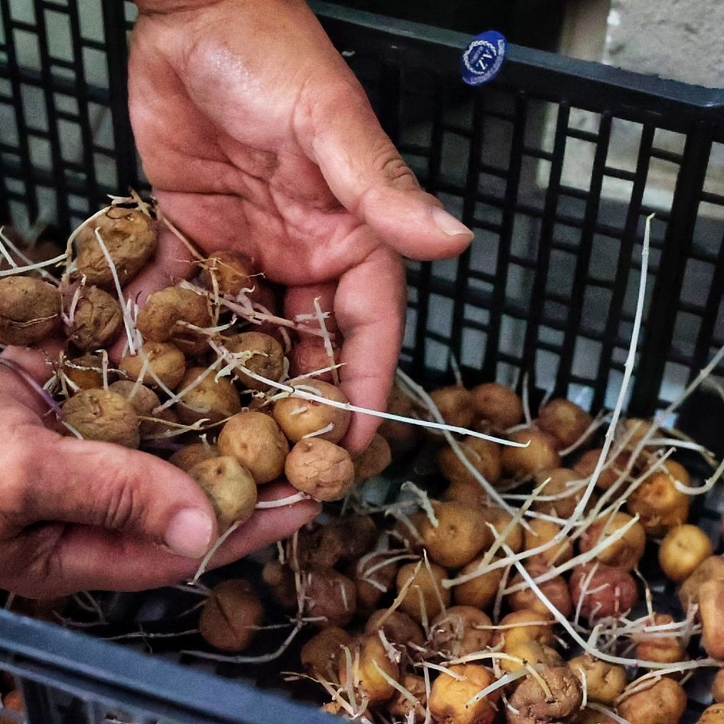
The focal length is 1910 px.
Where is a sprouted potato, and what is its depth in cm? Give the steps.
Position in the image: (230, 615)
Edges: (220, 649), (242, 580)
Apparent size = sqrt((242 - 220)^2 + (649 - 580)^2) = 72 px
Real size ≈ 3.0 cm
Depth = focal length * real size / apparent size = 1910 * 3.0 / 72 = 79.6 cm
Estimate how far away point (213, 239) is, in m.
0.844
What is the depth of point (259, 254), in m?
0.841
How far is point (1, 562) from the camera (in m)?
0.702
